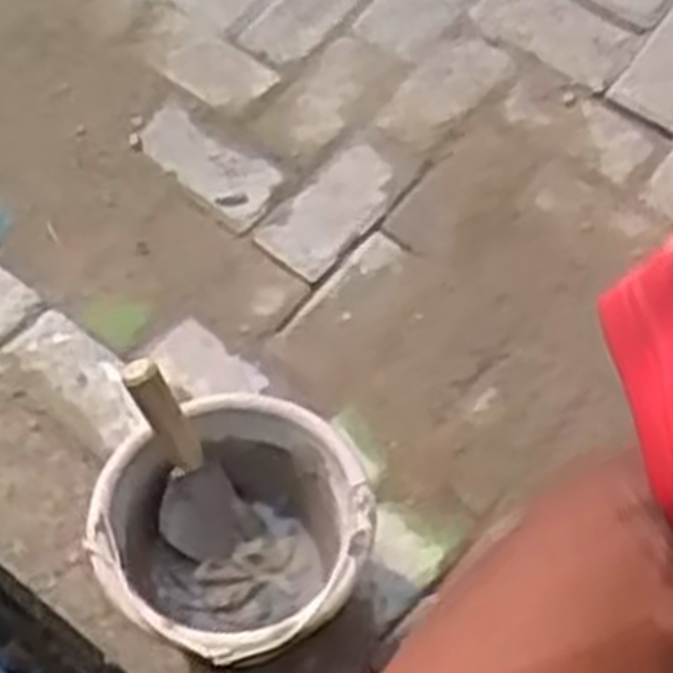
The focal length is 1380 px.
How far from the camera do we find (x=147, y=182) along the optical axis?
1535mm

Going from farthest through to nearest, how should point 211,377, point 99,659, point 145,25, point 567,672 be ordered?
point 145,25
point 211,377
point 99,659
point 567,672

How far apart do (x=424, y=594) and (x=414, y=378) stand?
232 millimetres

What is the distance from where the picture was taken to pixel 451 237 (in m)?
1.51

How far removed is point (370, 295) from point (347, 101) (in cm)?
25.4

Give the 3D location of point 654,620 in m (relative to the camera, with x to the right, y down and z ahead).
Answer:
(0.090, 0.080, 0.391)

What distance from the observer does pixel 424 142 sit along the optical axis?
5.094 feet

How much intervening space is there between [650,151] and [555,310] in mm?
218

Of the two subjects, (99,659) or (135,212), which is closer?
(99,659)

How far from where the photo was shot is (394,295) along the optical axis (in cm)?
148.0

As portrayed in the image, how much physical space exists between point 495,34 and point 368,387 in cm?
46.9

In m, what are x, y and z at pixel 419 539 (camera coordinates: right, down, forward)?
(0.081, 0.197, 1.348)

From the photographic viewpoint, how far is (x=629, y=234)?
1522mm

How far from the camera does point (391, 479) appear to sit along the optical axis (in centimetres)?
138.3

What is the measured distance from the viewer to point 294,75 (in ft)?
5.33

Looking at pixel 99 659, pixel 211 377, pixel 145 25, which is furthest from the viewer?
pixel 145 25

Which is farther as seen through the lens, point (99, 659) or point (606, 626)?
point (99, 659)

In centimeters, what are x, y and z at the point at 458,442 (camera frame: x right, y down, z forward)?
(12.4, 10.7, 139.9)

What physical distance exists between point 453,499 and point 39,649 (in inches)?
18.98

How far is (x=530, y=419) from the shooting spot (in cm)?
141.3

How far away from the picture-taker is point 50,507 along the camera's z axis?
1.35 m

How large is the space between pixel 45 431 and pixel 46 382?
0.05 metres
